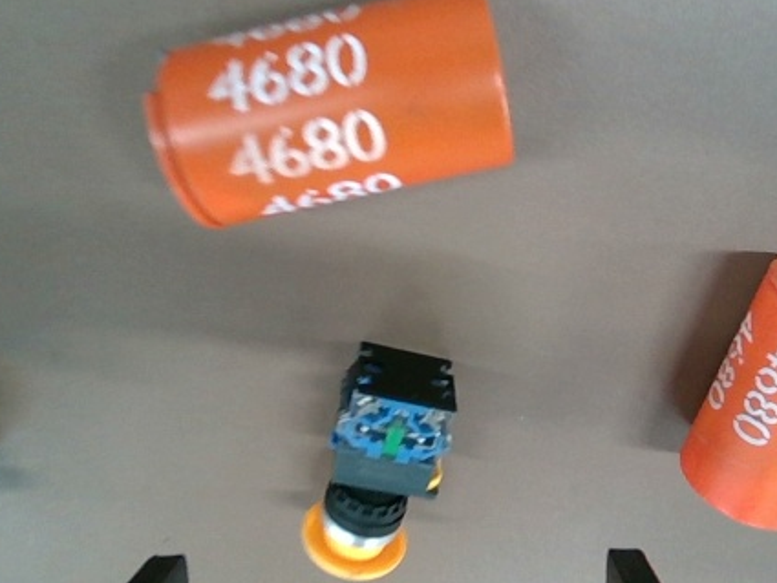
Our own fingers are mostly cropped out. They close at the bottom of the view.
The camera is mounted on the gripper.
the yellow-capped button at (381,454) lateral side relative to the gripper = Left.
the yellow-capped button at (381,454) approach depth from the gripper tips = 6.4 centimeters.
